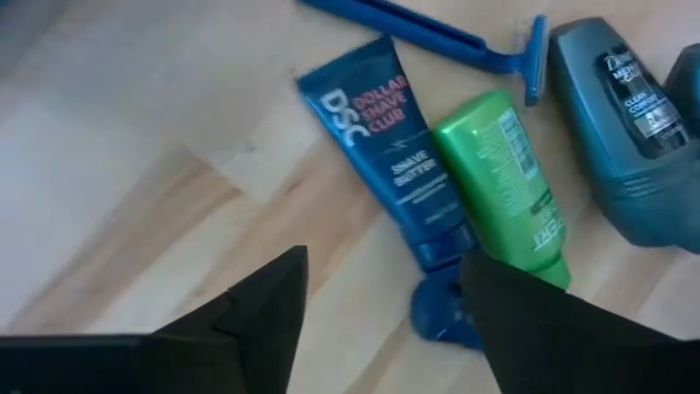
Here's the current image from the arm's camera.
Query: How far must the end effector move forward until its tips are level with the blue shave tube at (382, 153)?
A) 9.7 centimeters B) 44.4 centimeters C) 20.7 centimeters D) 4.5 centimeters
Result: D)
Query: In the left-right direction, how far is the green tube at (503, 187) from the fingers?
A) 5.4 centimeters to the right B) 5.4 centimeters to the left
Result: A)
Query: Is the blue razor at (439, 39) left or right of the robot hand?
A) right B) left
Result: A)
Query: Forward distance along the tool axis, fingertips to the blue razor at (439, 39)?
A) 4.1 centimeters B) 7.4 centimeters
Result: B)
Query: I'm the arm. In my wrist camera, how far is the green tube at (503, 187) above or below where I'm pointing in cm?
Result: 0.9 centimeters up
Query: In the wrist camera's image, what's the vertical gap between the blue shave tube at (382, 153) and the gripper's pointing direction?
A) 2.4 centimeters down B) 2.4 centimeters up
Result: B)
Query: Homework: in the wrist camera image, how far above or below the gripper axis is the blue razor at (439, 39)?
A) 6.9 centimeters up B) 6.9 centimeters down
Result: A)
